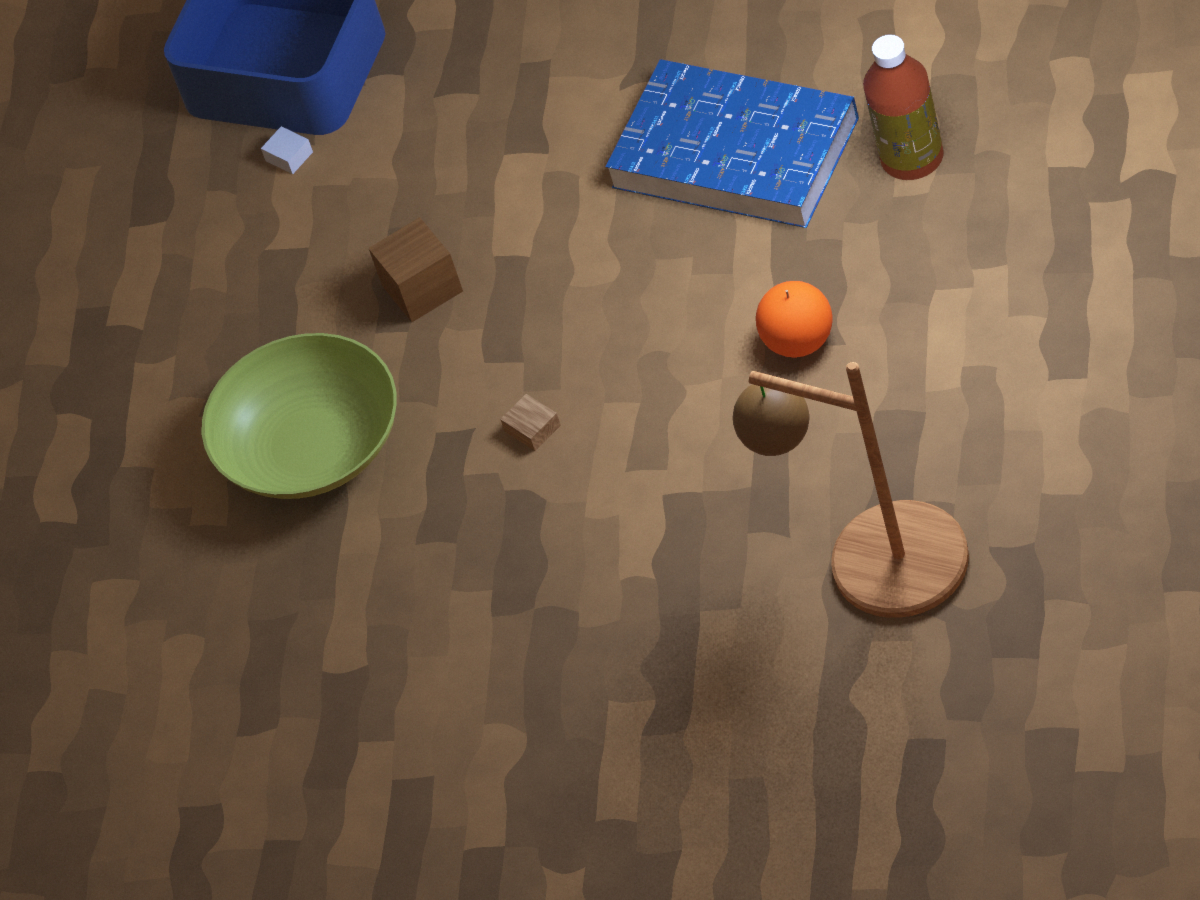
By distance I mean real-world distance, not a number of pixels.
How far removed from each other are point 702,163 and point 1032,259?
1.135ft

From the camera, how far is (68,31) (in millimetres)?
5040

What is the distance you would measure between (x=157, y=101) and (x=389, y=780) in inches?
35.61

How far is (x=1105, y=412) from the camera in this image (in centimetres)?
448.8

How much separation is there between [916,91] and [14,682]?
1.027 meters

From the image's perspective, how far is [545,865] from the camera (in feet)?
14.140

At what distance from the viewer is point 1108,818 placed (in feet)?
13.864

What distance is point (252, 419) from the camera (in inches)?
183.68

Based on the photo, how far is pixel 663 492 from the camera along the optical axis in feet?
14.869

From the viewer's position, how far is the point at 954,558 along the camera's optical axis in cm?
440.5

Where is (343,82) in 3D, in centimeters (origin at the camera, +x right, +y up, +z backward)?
(-25.9, 37.1, -486.6)

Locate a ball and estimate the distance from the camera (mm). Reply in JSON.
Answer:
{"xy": [770, 420], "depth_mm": 4284}

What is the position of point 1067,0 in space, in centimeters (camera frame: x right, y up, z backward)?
(46.6, 44.8, -479.9)

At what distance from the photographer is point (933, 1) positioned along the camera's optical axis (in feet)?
15.854

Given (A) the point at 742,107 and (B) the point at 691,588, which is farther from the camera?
(A) the point at 742,107

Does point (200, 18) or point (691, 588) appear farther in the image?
point (200, 18)

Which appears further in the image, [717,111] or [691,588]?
[717,111]

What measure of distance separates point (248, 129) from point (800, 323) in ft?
2.259
